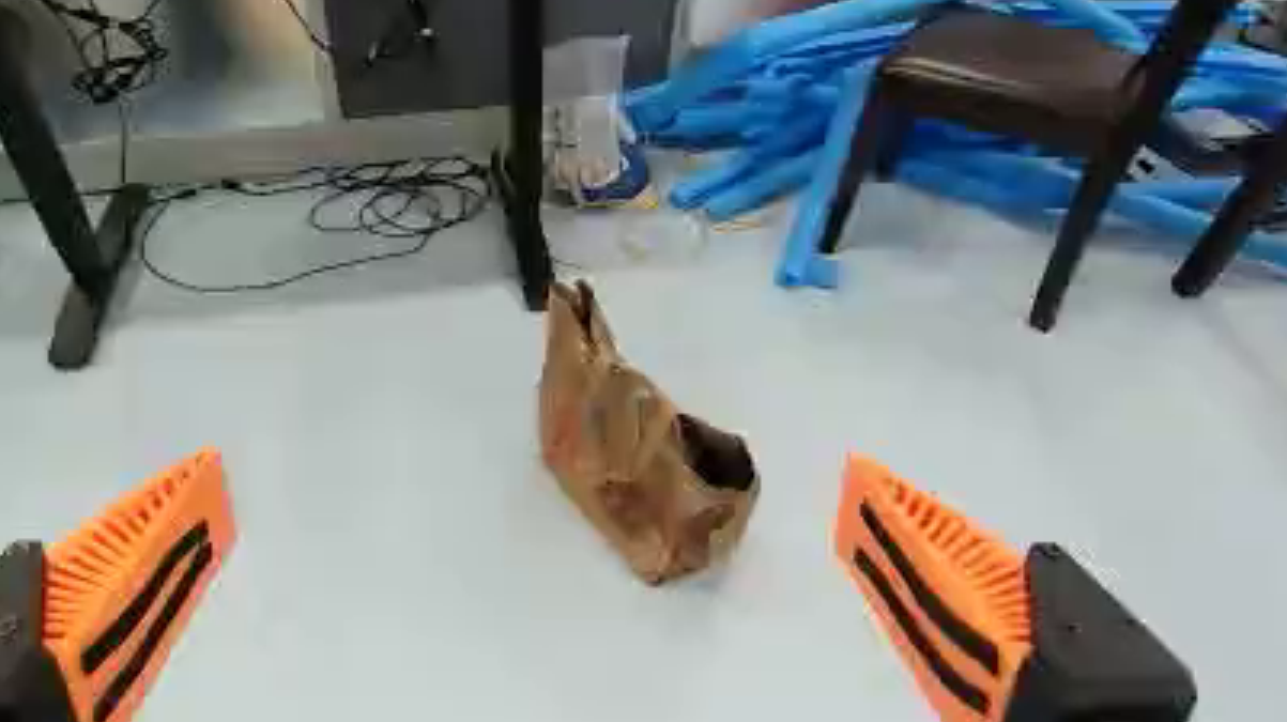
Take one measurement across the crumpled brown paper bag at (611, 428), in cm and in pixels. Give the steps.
True size ≈ 36.9 cm
Endpoints: (544, 360), (730, 550)
Apparent size = sqrt((730 - 544)^2 + (550 - 360)^2) = 266 px
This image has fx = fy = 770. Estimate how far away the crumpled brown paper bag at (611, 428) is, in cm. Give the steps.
Depth = focal length * true size / apparent size = 770 * 36.9 / 266 = 106.8 cm
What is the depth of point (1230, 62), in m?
1.75
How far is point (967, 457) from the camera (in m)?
1.27
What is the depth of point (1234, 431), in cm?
132.1
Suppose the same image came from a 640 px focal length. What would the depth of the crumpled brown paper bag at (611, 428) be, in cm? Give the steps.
Depth = focal length * true size / apparent size = 640 * 36.9 / 266 = 88.8 cm
